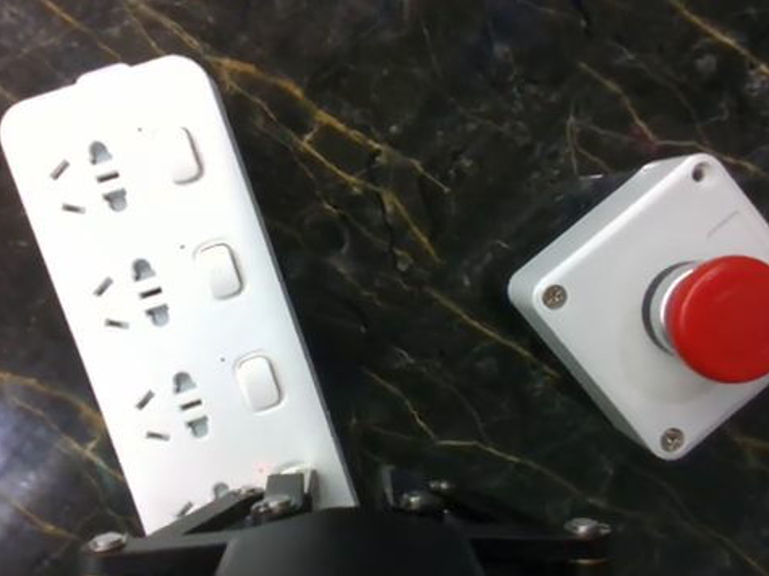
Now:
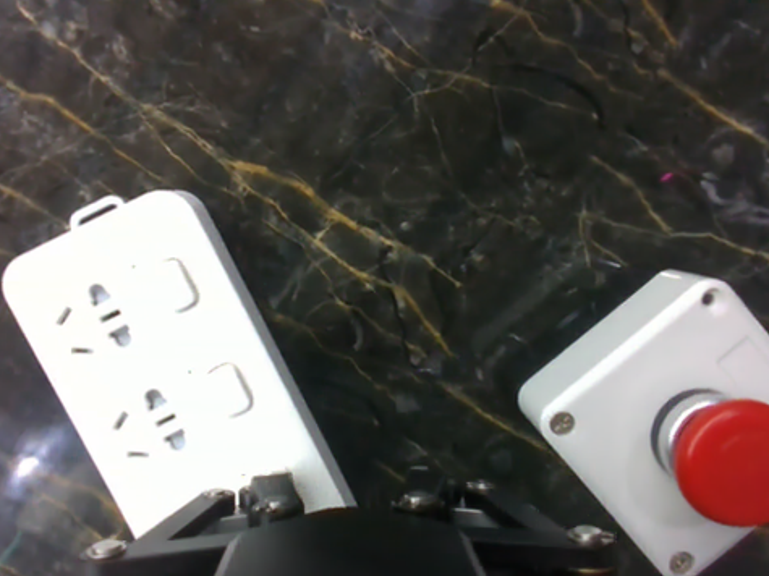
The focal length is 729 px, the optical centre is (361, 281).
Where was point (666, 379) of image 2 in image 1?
[656, 253]
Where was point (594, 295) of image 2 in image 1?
[581, 199]
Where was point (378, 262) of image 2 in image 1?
[366, 166]
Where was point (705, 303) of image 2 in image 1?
[695, 178]
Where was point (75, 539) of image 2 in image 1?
[51, 447]
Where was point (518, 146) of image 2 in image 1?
[508, 51]
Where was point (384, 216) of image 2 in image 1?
[373, 119]
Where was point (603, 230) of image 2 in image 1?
[590, 137]
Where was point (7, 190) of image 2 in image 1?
out of view
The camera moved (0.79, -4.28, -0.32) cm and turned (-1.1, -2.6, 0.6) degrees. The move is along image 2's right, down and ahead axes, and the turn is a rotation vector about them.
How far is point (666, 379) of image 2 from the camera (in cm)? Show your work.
Match in image 1: (656, 253)
Lens distortion: small
Without the rotation = (656, 253) rotated by (1.1, 2.6, -0.6) degrees = (695, 235)
Parallax in y = 235 - 379 = -144 px
Pixels from centre = 235 - 281 = -46 px
Depth = (focal length × move down - pixels from centre × move ahead) / parallax = (729 × (-4.28) - (-46) × (-0.32)) / (-144) = (-3120.12 - 14.72) / (-144) = -3134.84 / (-144) = 21.8 cm
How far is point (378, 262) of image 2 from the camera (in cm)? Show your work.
Match in image 1: (366, 166)
Lens distortion: small
Without the rotation = (366, 166) rotated by (1.1, 2.6, -0.6) degrees = (398, 151)
Parallax in y = 151 - 262 = -111 px
Pixels from centre = 151 - 281 = -130 px
Depth = (focal length × move down - pixels from centre × move ahead) / parallax = (729 × (-4.28) - (-130) × (-0.32)) / (-111) = (-3120.12 - 41.6) / (-111) = -3161.72 / (-111) = 28.5 cm
